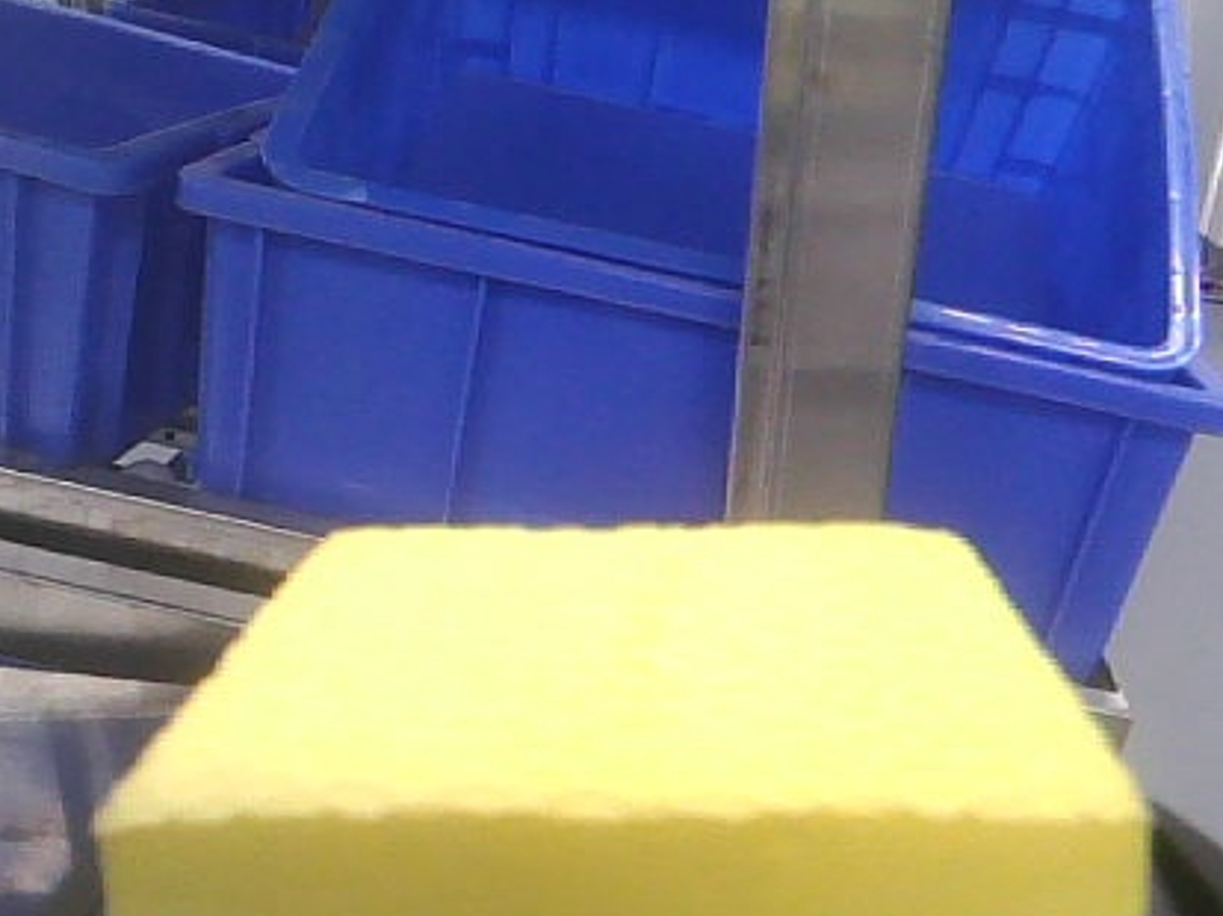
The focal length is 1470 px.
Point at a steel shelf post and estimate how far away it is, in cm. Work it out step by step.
Position in the image: (855, 175)
Endpoints: (755, 179), (922, 191)
Size in pixels = sqrt((922 - 755)**2 + (191 - 179)**2) = 167 px
Physical size ~ 6.1 cm
Depth = focal length * physical size / size in pixels = 1470 * 6.1 / 167 = 53.7 cm
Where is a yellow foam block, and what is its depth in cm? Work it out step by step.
Position in the image: (636, 887)
Endpoints: (104, 895), (1147, 895)
Size in pixels = 1147 - 104 = 1043 px
Physical size ~ 5.3 cm
Depth = focal length * physical size / size in pixels = 1470 * 5.3 / 1043 = 7.5 cm
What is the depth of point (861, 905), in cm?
7.3
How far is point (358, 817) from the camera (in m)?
0.072
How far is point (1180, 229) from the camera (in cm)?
70.5
